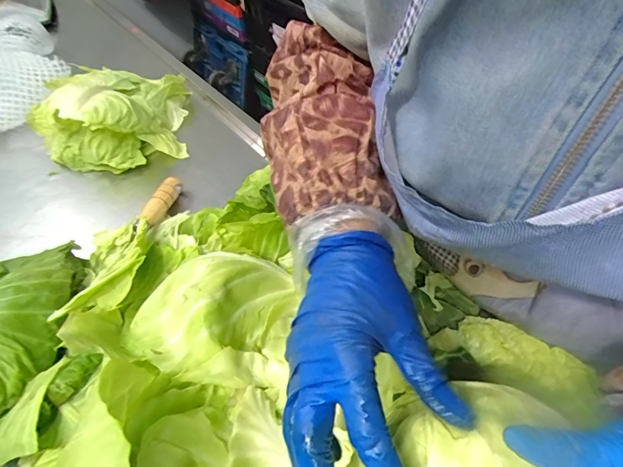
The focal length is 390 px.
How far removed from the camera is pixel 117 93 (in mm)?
547

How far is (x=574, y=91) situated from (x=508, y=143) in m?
0.034

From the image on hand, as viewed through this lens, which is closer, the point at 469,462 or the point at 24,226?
the point at 469,462

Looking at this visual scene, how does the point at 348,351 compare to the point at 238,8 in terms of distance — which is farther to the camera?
the point at 238,8

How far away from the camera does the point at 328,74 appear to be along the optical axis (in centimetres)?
29.4

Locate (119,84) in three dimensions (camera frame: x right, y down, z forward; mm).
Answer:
(-283, -221, 571)

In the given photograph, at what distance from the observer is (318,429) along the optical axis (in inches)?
7.46

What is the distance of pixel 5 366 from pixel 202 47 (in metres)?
1.350

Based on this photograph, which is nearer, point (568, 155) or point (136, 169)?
point (568, 155)

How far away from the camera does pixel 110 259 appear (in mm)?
457

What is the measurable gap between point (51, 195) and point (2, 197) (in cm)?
6.3

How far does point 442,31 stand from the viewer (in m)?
0.207

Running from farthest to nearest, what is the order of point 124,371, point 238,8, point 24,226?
point 238,8
point 24,226
point 124,371

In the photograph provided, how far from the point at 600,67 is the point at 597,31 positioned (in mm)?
14

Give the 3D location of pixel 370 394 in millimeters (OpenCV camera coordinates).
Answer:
(28, 77, 183)

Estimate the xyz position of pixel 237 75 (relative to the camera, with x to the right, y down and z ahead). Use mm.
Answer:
(-259, -550, 1350)

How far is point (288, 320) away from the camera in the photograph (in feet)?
1.090

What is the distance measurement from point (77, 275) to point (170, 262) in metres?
0.106

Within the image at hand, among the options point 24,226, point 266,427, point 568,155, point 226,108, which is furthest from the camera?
point 226,108

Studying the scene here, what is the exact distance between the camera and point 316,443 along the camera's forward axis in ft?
0.611

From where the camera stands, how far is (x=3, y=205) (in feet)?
1.741

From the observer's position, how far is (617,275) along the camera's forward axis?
179 millimetres

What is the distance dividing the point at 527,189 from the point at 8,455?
39.0 centimetres
